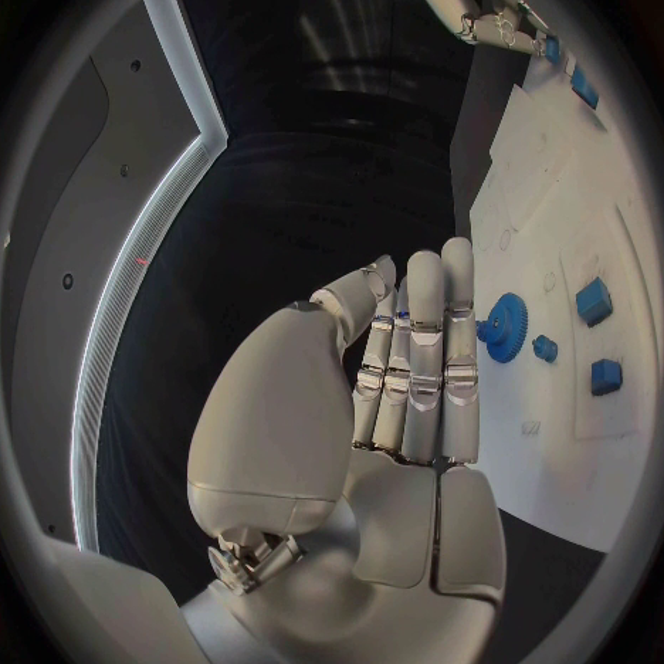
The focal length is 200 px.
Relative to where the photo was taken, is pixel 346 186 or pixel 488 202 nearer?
pixel 488 202

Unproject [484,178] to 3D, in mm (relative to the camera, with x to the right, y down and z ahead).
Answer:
(278, -226, 239)

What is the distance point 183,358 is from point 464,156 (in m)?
1.101

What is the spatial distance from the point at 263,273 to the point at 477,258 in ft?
2.235

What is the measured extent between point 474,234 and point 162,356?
112.9cm

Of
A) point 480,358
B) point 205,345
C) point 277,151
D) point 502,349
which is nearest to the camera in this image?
point 502,349

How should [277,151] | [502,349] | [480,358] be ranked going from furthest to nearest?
[277,151] > [480,358] > [502,349]

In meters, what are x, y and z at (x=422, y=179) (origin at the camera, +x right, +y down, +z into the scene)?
(0.414, -0.564, 0.720)

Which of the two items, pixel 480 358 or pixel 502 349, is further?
pixel 480 358

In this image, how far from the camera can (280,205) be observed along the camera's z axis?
77.8 centimetres

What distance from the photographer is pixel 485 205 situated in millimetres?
233

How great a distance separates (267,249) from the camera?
0.728 meters

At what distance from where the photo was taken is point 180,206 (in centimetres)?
91.5

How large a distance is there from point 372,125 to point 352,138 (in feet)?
0.509

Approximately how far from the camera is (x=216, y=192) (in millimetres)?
883

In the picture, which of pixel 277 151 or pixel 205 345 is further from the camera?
pixel 277 151

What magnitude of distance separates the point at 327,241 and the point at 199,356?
62.0 centimetres

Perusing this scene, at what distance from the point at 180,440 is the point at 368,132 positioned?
1461 mm

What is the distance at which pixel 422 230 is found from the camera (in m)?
0.663

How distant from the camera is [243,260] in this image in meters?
0.729

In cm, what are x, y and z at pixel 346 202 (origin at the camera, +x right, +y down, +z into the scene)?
(6.2, -44.0, 74.0)

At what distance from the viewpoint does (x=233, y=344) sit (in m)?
0.646

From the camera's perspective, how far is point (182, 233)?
2.765ft
